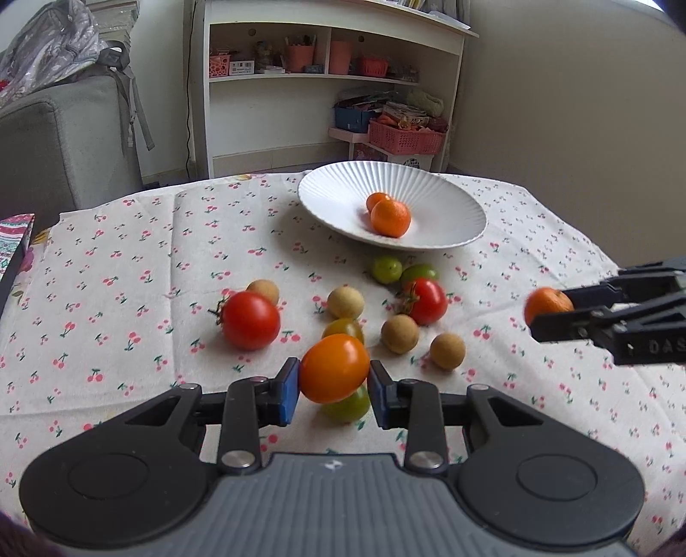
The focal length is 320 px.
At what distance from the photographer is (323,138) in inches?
54.44

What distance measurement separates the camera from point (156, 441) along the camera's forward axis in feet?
0.198

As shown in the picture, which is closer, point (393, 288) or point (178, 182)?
point (393, 288)

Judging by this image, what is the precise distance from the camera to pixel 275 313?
0.684ft

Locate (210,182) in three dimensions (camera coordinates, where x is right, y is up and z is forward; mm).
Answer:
(-173, 156, 408)

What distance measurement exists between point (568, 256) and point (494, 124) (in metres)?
0.983

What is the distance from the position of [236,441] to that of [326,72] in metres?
1.278

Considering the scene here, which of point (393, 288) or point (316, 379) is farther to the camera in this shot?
point (393, 288)

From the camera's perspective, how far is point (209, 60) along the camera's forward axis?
0.791m

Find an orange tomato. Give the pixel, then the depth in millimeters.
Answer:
[333,367], 137 millimeters

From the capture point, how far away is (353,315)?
236mm

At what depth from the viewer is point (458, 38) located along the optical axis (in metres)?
0.877

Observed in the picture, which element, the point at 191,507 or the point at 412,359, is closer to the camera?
the point at 191,507

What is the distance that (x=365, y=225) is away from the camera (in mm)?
344

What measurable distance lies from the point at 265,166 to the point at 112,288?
1219 mm

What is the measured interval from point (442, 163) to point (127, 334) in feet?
4.549

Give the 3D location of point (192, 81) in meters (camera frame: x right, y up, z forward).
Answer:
(-0.443, 0.669, 0.775)

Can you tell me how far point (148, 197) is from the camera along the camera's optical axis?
1.199ft
